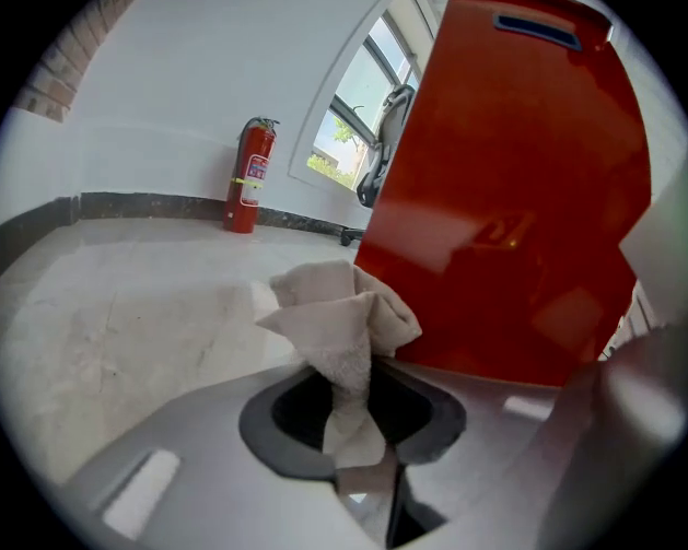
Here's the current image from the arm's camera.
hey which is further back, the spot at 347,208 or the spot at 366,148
The spot at 366,148 is more distant.
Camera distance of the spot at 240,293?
That's 272 millimetres.
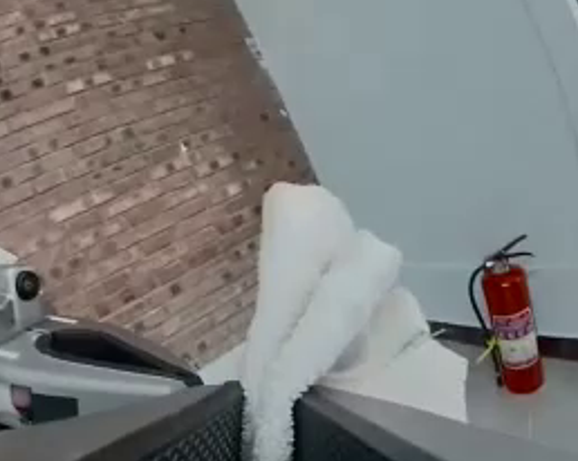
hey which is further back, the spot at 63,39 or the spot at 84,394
The spot at 63,39 is more distant.
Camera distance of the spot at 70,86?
That's 1032 millimetres.
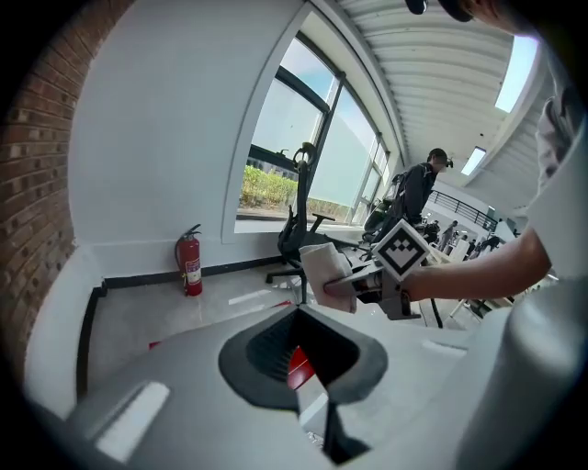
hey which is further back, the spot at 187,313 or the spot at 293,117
The spot at 293,117 is more distant.
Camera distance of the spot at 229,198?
That's 903 millimetres.
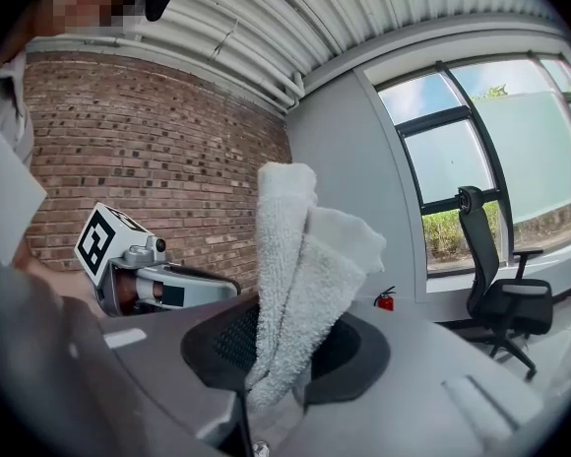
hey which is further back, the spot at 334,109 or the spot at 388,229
The spot at 334,109 is more distant.
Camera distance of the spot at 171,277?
That's 122 millimetres.
